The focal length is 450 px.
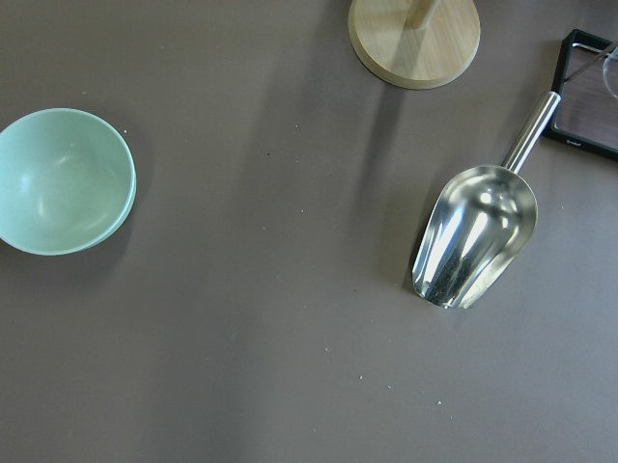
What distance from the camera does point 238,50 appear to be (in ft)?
1.60

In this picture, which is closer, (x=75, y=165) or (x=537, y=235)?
(x=75, y=165)

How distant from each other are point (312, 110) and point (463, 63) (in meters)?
0.18

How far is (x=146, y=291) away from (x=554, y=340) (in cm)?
41.3

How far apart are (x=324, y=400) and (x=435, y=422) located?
110 mm

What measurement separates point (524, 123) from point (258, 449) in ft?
1.35

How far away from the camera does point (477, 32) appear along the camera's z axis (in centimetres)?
50.2

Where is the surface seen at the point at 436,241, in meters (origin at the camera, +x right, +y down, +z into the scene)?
(0.125, 0.011, 0.439)

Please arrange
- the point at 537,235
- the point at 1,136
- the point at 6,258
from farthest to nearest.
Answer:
the point at 537,235
the point at 6,258
the point at 1,136

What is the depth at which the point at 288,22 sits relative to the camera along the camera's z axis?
49.8 cm

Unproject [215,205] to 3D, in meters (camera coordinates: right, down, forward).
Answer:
(-0.096, -0.025, 0.455)

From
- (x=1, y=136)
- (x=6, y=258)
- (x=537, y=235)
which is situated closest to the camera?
(x=1, y=136)

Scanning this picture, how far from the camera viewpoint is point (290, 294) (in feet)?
1.46

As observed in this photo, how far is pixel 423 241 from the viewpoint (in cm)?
43.4

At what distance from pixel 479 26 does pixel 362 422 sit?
444mm

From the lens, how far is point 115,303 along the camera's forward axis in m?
0.43

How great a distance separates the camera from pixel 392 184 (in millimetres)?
473

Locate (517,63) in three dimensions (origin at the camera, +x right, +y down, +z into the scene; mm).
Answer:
(237, -191, 510)

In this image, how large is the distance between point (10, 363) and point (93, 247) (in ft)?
0.42

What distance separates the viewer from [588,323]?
18.15 inches

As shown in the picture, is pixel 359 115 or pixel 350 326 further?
pixel 359 115

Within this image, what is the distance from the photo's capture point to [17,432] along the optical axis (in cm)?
40.3

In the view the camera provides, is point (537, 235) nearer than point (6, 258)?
No
